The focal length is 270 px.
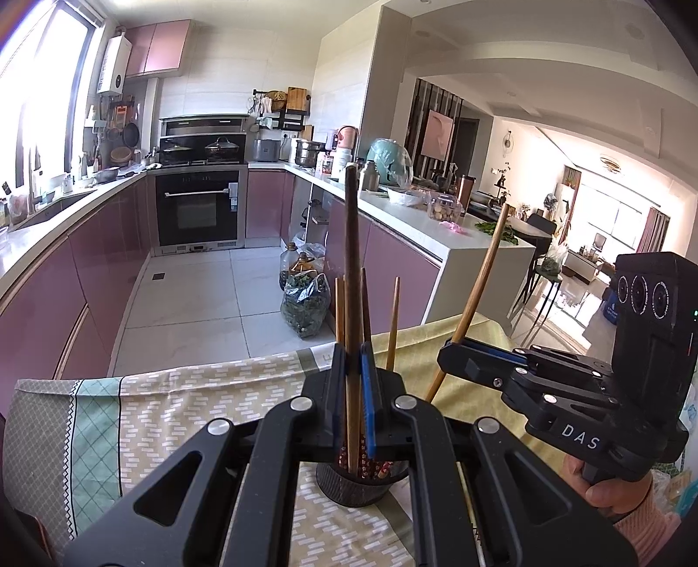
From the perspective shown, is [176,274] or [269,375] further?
[176,274]

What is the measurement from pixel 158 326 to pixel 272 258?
118.4 cm

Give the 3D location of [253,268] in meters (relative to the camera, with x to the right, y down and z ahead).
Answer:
(-0.783, -0.108, 2.066)

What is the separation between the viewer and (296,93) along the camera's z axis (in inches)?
87.85

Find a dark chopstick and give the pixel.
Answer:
[352, 261]

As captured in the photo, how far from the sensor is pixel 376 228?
1.024 m

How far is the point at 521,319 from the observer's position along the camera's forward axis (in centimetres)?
239.9

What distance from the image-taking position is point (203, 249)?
215.2cm

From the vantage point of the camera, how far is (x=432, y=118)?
3.100 metres

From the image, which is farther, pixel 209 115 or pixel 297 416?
pixel 209 115

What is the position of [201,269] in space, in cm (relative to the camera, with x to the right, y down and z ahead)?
(-119.4, -10.1, 191.5)

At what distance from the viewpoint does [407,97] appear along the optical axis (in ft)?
9.325

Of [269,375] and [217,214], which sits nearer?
[269,375]

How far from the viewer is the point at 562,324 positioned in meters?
2.594

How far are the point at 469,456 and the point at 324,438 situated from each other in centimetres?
4.3

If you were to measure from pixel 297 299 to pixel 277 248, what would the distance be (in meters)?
1.211

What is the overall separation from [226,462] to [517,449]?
77 millimetres

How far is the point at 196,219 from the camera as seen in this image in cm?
200.5
